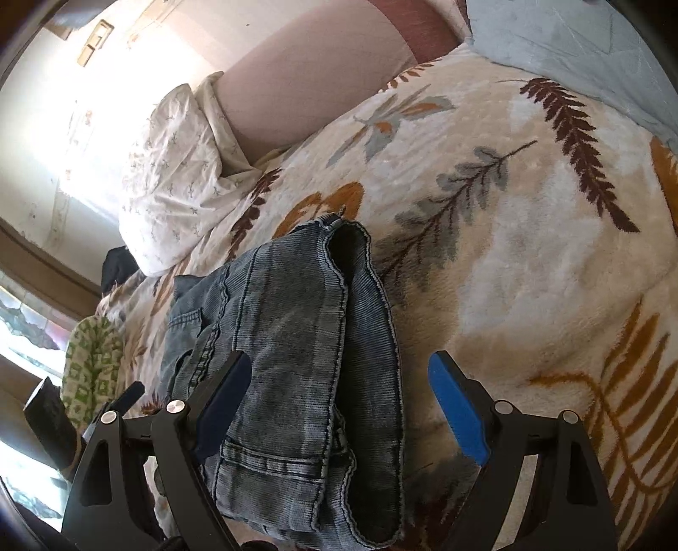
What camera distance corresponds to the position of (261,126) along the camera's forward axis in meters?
0.38

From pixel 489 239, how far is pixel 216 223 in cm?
42.2

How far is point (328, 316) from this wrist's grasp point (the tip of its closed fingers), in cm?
2.6

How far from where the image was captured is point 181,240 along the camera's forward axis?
426 mm

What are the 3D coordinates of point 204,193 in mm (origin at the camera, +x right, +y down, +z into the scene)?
(-210, -141, 359)

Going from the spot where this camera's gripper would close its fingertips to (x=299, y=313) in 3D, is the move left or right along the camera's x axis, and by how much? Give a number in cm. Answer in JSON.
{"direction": "left", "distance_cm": 2.2}

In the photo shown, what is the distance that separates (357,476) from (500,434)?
7.8 cm

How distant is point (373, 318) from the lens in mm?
137

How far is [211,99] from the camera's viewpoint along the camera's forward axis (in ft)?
1.17

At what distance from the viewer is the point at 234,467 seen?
0.351 ft

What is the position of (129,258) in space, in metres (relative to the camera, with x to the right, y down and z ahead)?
(-0.581, -0.068, 0.557)

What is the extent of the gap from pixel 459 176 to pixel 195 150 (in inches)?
16.76

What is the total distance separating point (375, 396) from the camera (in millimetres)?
118

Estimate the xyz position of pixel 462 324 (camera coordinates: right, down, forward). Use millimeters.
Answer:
(66, 22, 124)

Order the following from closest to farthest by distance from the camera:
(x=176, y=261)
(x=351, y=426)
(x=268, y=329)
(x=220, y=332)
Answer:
(x=351, y=426)
(x=268, y=329)
(x=220, y=332)
(x=176, y=261)

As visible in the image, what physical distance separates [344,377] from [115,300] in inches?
32.35

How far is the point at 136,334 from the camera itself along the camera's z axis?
47.5 centimetres

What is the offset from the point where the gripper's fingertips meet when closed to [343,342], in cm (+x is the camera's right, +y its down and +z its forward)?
(0.3, -0.4, 1.2)

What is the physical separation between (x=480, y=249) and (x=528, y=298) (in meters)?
0.04

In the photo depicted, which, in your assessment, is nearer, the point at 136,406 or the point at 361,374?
the point at 361,374

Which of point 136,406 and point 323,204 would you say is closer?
point 323,204

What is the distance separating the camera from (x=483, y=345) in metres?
0.11

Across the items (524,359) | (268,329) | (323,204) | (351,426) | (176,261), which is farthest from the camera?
(176,261)

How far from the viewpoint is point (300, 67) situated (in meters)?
0.32

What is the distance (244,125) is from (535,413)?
1.691ft

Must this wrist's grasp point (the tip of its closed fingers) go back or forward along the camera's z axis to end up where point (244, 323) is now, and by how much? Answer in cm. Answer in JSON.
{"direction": "forward", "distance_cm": 2.2}

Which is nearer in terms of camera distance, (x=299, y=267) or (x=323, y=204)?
(x=299, y=267)
